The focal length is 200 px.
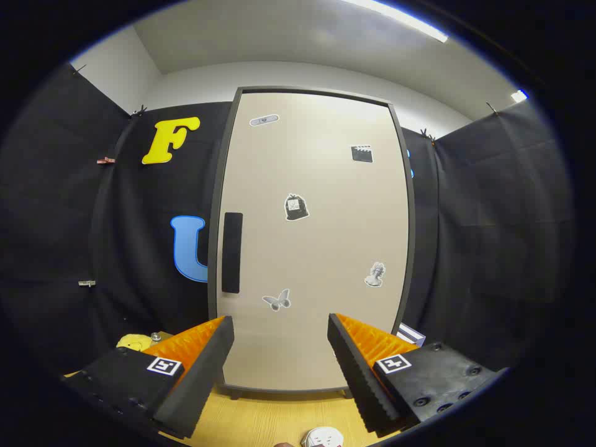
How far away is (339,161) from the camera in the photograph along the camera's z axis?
35.0 cm

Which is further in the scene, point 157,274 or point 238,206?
point 157,274

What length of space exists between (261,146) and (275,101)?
0.142m

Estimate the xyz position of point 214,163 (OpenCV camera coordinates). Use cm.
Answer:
(-34.5, -29.3, 77.1)

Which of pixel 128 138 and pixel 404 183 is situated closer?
pixel 404 183

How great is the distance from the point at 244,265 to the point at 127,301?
0.816 meters

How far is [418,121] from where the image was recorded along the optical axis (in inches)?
40.82

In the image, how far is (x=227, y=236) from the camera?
0.321 m

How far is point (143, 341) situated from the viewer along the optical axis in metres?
0.382

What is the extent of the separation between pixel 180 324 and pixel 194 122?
3.541 ft

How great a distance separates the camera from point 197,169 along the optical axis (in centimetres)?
75.9

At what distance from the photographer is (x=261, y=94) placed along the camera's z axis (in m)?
0.365

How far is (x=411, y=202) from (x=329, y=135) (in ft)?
0.695

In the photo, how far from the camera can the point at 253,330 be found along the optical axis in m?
0.312

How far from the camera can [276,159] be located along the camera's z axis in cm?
34.3

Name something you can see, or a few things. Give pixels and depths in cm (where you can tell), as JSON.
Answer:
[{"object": "black vertical handle", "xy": [232, 252], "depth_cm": 31.9}, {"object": "beige shoe cabinet", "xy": [313, 235], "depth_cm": 33.3}, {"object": "white shoe", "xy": [323, 436]}]

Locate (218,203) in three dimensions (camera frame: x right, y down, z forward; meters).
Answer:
(-0.135, -0.040, 0.329)

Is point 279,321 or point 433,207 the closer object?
point 279,321
